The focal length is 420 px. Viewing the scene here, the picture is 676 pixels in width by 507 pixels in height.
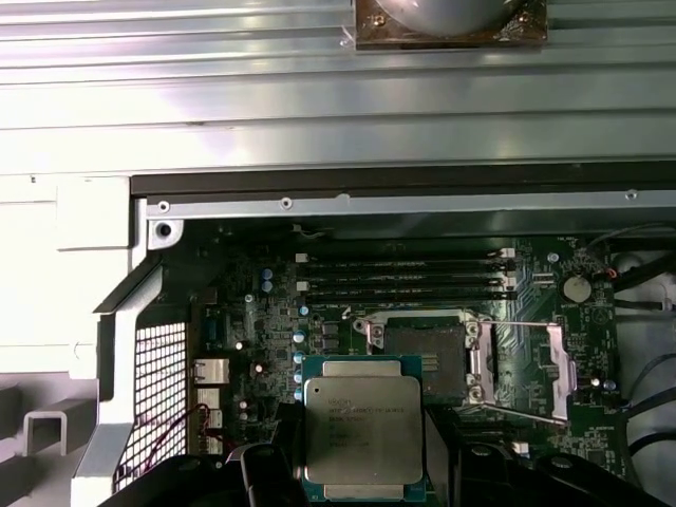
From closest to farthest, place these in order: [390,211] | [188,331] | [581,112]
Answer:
[390,211]
[188,331]
[581,112]

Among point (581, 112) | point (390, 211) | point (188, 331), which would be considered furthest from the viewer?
point (581, 112)

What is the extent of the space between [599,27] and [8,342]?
53.9 cm

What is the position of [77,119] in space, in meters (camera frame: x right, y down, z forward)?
(-0.215, -0.115, 0.341)

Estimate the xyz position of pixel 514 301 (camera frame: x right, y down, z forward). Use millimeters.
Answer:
(131, 31, 309)

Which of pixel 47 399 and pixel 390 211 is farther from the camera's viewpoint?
pixel 47 399

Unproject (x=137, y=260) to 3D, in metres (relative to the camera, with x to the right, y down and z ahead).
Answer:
(-0.081, 0.000, 0.169)

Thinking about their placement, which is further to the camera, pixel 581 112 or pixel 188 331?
pixel 581 112

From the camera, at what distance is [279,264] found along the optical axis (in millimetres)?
316

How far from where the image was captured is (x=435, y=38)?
33.4 centimetres

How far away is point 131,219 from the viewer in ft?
0.552

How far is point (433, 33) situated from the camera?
1.084ft

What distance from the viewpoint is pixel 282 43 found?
344 mm

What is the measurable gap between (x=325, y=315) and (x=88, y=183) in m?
0.185

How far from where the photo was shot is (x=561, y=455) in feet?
0.342

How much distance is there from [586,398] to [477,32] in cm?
29.2

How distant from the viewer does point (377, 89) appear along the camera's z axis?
1.115 feet

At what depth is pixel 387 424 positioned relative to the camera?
150 millimetres

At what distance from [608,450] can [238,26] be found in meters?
0.437

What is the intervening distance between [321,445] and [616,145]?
332 millimetres

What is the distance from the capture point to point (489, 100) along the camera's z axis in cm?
33.7

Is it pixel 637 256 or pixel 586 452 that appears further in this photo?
pixel 637 256

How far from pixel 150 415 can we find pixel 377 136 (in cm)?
25.3
